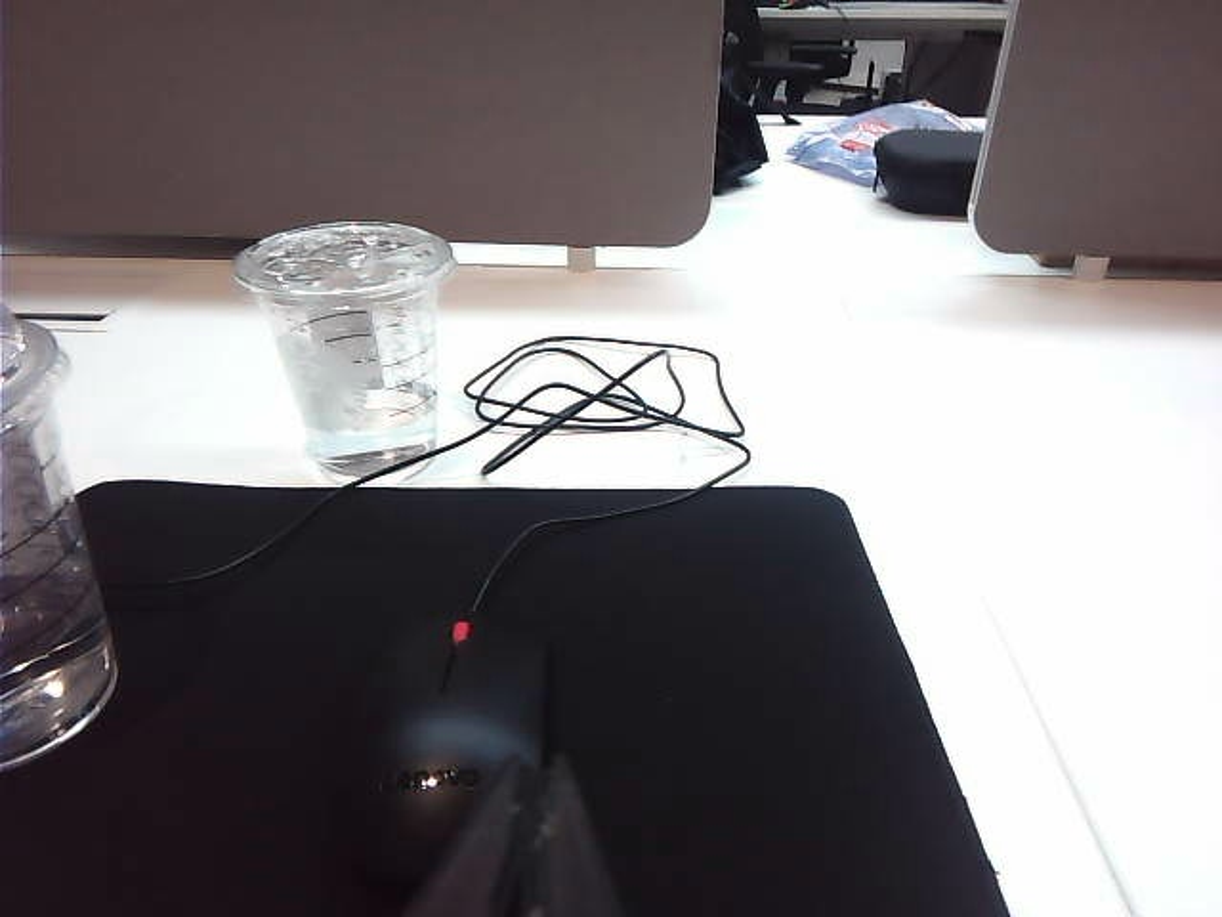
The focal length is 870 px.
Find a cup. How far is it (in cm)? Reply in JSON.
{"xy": [346, 291], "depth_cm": 35.6}
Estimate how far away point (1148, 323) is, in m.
0.602
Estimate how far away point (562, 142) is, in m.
0.638
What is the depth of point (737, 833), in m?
0.252
